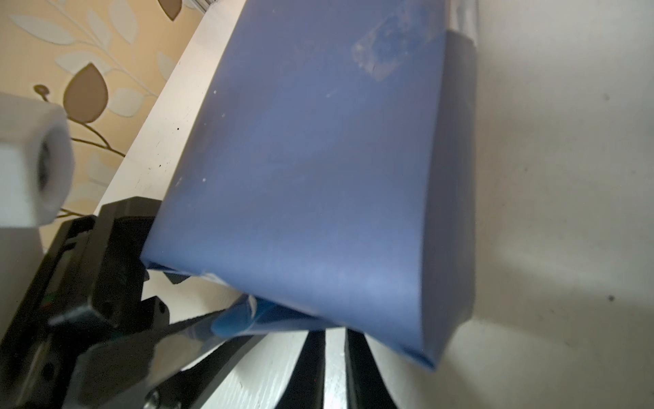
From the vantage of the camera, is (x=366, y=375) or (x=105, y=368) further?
(x=105, y=368)

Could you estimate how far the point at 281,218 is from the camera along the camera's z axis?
0.072m

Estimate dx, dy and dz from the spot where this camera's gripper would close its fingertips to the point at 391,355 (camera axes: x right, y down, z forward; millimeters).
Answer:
(28, 20, 15)

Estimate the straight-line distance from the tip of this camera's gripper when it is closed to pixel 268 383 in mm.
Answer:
79

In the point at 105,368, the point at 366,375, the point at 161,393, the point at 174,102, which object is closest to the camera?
the point at 366,375

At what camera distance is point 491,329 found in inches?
3.70

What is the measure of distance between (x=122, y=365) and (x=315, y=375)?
0.258ft

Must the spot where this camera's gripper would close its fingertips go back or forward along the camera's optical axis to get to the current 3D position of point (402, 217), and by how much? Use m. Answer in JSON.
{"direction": "back", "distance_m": 0.040}

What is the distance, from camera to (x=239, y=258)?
77 millimetres

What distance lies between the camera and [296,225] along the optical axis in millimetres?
69

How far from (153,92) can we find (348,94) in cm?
66.4

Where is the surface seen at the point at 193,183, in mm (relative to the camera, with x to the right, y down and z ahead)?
(-67, -7, 108)

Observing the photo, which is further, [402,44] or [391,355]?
[391,355]

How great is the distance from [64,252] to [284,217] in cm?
12.6

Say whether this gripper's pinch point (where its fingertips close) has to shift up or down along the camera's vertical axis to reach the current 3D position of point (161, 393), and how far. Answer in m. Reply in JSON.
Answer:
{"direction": "down", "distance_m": 0.036}

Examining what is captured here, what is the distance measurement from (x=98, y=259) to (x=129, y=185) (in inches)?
14.76

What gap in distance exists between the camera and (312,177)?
7.2cm

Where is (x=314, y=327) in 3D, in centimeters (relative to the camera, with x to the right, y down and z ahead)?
(-0.7, 4.3, 8.2)

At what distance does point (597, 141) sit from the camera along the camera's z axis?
9.5 centimetres

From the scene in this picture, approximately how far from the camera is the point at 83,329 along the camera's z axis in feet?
0.323

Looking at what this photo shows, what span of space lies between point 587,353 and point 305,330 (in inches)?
3.89

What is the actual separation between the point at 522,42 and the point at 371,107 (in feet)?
0.393

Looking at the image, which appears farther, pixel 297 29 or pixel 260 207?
pixel 297 29

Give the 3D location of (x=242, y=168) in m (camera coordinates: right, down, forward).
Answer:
(-0.038, -0.012, 0.093)

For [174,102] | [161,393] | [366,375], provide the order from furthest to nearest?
[174,102]
[161,393]
[366,375]

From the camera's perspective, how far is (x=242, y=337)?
0.427ft

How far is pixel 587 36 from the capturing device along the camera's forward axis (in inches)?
4.34
